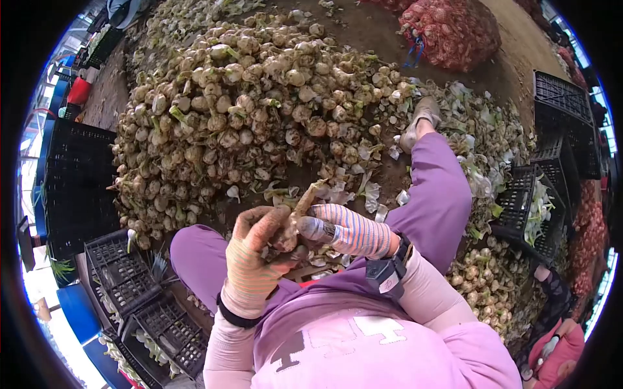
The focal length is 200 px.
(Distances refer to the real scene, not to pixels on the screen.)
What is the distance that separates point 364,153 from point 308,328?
0.491 m

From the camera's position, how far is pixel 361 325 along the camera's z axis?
0.753ft

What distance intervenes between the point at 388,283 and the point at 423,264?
3.06 inches

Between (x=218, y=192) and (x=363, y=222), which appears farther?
(x=218, y=192)

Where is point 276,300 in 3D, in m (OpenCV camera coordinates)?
(-0.087, 0.205, 0.375)

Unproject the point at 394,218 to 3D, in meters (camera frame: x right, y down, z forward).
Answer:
(0.146, 0.030, 0.362)

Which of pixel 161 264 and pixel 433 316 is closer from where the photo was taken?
pixel 433 316

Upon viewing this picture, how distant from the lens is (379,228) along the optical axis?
24.8cm

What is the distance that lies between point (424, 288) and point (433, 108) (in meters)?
0.590

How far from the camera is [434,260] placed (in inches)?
10.74

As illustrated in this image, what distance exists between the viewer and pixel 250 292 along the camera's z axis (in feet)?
0.704

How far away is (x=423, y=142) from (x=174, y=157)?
2.165 feet

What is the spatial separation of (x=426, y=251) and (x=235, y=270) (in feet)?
0.905

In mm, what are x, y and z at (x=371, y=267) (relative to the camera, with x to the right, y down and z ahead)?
(65, 78, 229)

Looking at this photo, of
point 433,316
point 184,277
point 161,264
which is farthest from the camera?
point 161,264

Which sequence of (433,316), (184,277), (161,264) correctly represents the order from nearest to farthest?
(433,316) → (184,277) → (161,264)

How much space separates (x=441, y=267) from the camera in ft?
0.882

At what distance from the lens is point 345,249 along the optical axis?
0.228m

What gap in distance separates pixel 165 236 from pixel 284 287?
19.89 inches

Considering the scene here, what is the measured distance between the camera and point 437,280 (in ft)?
0.806

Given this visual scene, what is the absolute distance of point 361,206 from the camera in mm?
620

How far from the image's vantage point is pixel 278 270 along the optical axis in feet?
0.747
